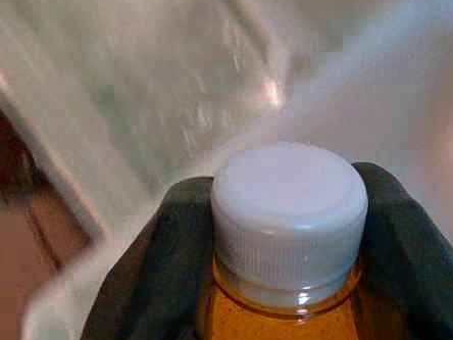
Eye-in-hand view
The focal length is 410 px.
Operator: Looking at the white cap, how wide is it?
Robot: 25 millimetres
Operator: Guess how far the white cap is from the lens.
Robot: 68 millimetres
